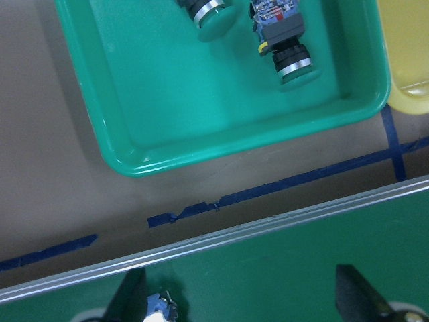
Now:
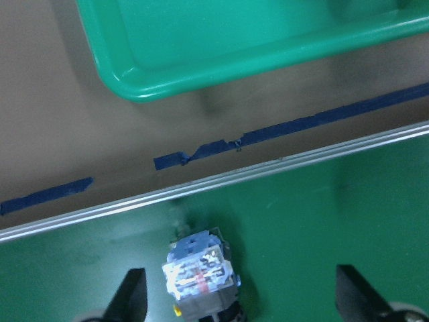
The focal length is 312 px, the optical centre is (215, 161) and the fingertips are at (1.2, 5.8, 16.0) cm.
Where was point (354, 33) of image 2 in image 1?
[307, 121]
